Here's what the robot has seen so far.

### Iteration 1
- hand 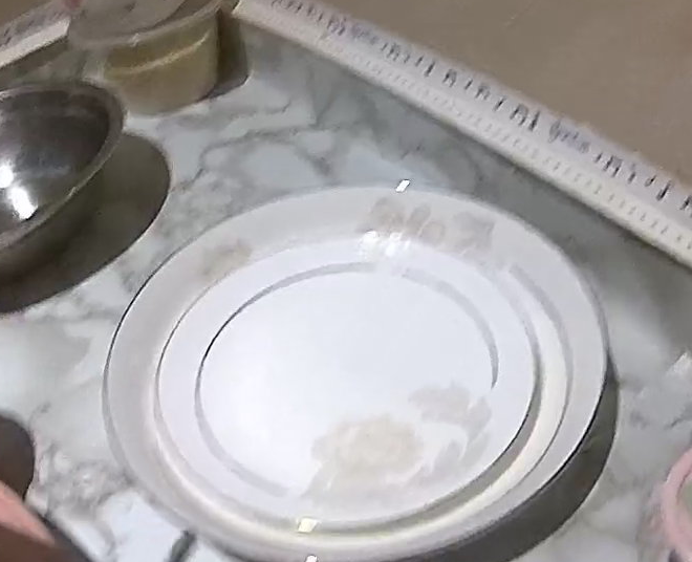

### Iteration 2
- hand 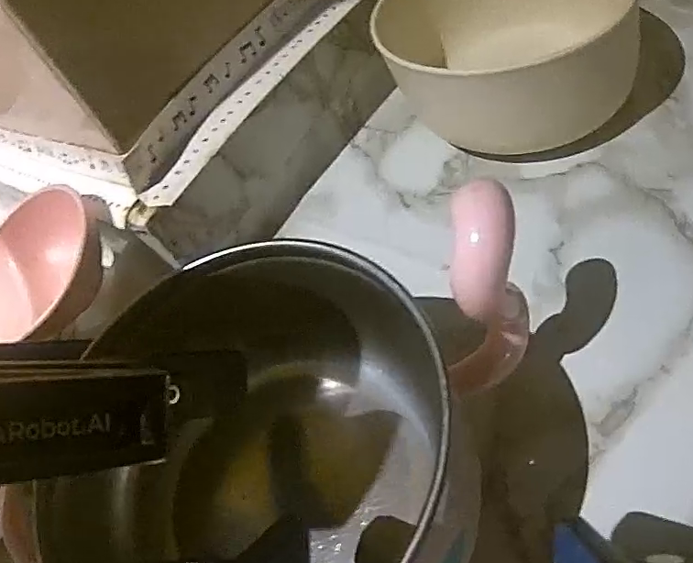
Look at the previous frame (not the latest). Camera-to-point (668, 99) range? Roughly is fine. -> Somewhere near 0.30m.
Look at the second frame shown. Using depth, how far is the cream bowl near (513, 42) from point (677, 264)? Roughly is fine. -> About 0.16m, straight-line.
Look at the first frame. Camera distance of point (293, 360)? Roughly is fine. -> It's roughly 0.34m from the lens.
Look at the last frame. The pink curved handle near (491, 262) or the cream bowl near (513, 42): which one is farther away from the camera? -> The cream bowl, by depth.
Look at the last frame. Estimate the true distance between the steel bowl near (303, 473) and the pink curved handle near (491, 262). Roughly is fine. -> Around 0.08m, point to point.
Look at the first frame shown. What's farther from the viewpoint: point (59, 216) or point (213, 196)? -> I think point (213, 196).
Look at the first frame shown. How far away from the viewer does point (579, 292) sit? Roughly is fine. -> 0.32m or so.
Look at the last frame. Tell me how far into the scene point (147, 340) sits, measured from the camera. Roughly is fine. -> Close to 0.19m.
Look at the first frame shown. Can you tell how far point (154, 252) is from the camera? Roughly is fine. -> Somewhere near 0.43m.
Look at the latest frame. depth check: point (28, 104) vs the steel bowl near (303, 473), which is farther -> The more distant is point (28, 104).
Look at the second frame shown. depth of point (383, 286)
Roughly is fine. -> Looks like 0.17m.
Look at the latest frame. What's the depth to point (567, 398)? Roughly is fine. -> That's 0.22m.
